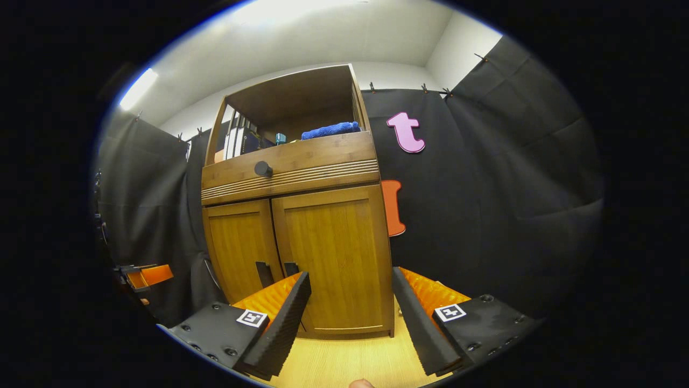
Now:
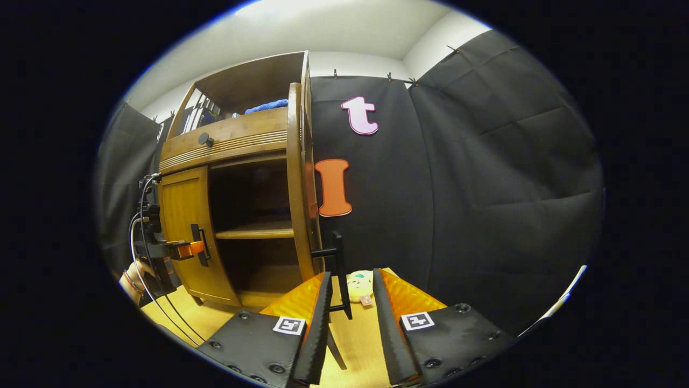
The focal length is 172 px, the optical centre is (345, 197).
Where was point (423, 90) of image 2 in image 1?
[459, 101]
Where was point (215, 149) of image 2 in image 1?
[276, 180]
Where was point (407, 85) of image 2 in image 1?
[442, 96]
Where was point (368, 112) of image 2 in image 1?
[413, 128]
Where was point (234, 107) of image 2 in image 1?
[275, 126]
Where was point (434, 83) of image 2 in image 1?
[470, 94]
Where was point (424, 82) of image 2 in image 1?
[460, 93]
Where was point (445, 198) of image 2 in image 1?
[492, 212]
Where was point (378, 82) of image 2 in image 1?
[415, 95]
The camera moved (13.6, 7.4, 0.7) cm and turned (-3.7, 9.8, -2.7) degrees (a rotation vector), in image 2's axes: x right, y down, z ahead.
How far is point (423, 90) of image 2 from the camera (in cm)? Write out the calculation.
In image 1: (459, 101)
Lens distortion: too large to triangulate
Estimated depth: about 90.6 cm
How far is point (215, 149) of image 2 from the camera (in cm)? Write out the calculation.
In image 1: (276, 180)
Lens distortion: too large to triangulate
Estimated depth: about 38.8 cm
